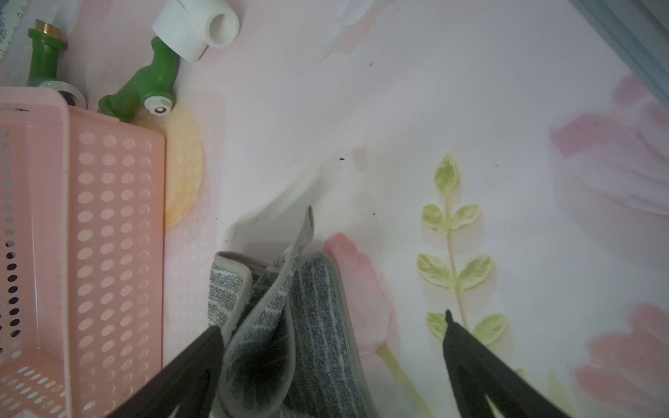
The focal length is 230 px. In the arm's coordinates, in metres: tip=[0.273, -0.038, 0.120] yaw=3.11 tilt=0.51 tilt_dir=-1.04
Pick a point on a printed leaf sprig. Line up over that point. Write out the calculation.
Printed leaf sprig: pixel (453, 253)
Spot straight below the gripper: (369, 265)
Offset right in the picture ≈ 0.065 m
Offset up in the picture ≈ 0.015 m
Picture right, in the arm's axes = (cos(yaw), sin(yaw)) = (cos(3.11), sin(3.11)) = (-1.000, 0.032)
Picture up, in the arm's axes = (-sin(yaw), cos(yaw)) = (-0.032, -1.000)
Move = offset right · picture right + offset up · picture up = 0.065 · (-1.000, 0.032) + 0.015 · (-0.032, -1.000) = (-0.065, -0.013) m
Goal = tip + move = (0.273, -0.038) + (-0.065, -0.013) = (0.208, -0.051) m
Distance to move = √((-0.065)² + (-0.013)²) = 0.066 m
Lined up already (within 0.02 m)? 0.066 ≥ 0.02, so no
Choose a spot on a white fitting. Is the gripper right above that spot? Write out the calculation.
White fitting: pixel (197, 30)
Spot straight below the gripper: (369, 265)
Offset right in the picture ≈ -0.143 m
Offset up in the picture ≈ 0.186 m
Picture right, in the arm's axes = (cos(yaw), sin(yaw)) = (cos(3.11), sin(3.11)) = (-1.000, 0.032)
Picture up, in the arm's axes = (-sin(yaw), cos(yaw)) = (-0.032, -1.000)
Move = offset right · picture right + offset up · picture up = -0.143 · (-1.000, 0.032) + 0.186 · (-0.032, -1.000) = (0.137, -0.191) m
Goal = tip + move = (0.273, -0.038) + (0.137, -0.191) = (0.410, -0.229) m
Distance to move = √(0.137² + (-0.191)²) = 0.235 m
Lined up (within 0.02 m)? 0.235 ≥ 0.02, so no
